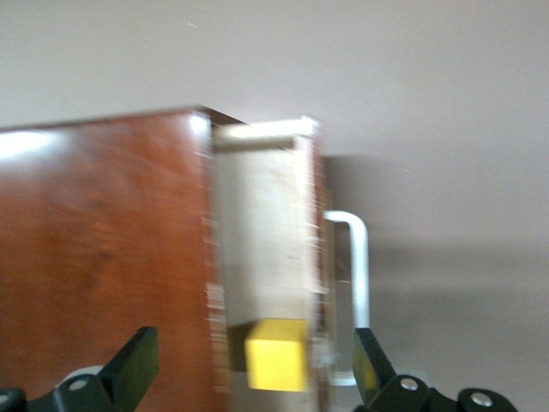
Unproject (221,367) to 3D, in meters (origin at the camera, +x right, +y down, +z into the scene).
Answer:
(-0.046, 0.132, 0.277)

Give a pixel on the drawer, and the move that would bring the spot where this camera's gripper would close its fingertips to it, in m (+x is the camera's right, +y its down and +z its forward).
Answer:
(262, 249), offset (-0.004, -0.024, 0.156)

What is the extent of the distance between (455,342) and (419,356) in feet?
0.163

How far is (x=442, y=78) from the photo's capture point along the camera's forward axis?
0.398 m

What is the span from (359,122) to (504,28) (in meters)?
0.187

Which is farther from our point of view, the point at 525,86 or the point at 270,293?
the point at 525,86

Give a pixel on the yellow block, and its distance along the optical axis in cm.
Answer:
[276, 354], 27.7 cm

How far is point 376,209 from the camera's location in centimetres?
43.3

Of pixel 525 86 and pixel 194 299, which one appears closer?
pixel 194 299

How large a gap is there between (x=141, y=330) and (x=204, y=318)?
13.4 cm

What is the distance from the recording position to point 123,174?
0.895ft

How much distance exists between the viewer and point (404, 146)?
1.365ft

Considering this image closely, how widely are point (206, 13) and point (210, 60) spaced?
6.3cm

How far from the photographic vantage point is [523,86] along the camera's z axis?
38.0cm

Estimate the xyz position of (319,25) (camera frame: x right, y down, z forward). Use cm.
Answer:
(5.4, -23.5, 42.1)

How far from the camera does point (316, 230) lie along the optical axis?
26.3cm

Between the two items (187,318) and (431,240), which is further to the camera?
(431,240)

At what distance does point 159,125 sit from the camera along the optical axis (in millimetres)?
261

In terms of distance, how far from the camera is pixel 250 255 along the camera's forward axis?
322mm
